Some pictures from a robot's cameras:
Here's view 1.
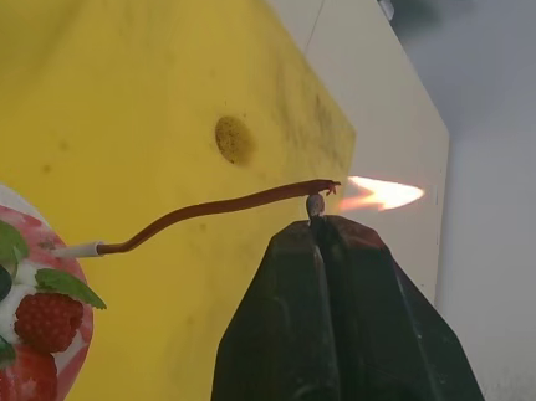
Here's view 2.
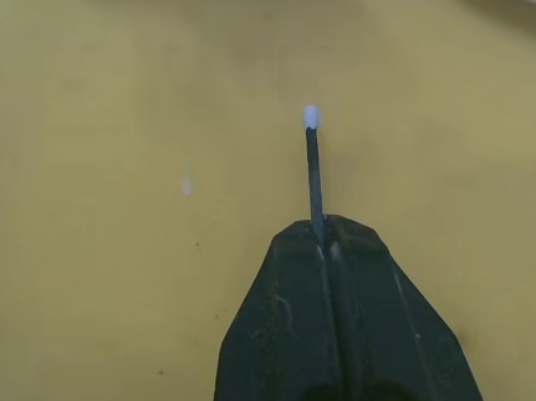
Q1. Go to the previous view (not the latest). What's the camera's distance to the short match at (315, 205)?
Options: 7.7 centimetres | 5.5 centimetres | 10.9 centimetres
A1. 10.9 centimetres

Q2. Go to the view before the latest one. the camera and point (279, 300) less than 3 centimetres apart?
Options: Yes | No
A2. No

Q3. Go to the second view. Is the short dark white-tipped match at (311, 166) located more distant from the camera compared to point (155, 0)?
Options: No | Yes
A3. No

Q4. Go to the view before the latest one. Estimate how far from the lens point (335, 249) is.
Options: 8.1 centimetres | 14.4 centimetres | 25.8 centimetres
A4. 8.1 centimetres

